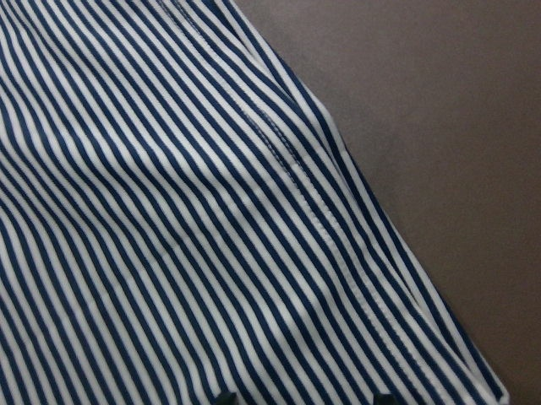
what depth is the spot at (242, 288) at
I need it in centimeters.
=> Looks like 16.6 centimeters.
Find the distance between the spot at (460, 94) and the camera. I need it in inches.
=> Roughly 7.5 inches from the viewpoint.
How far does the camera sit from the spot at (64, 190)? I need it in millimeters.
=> 179 millimeters, roughly.
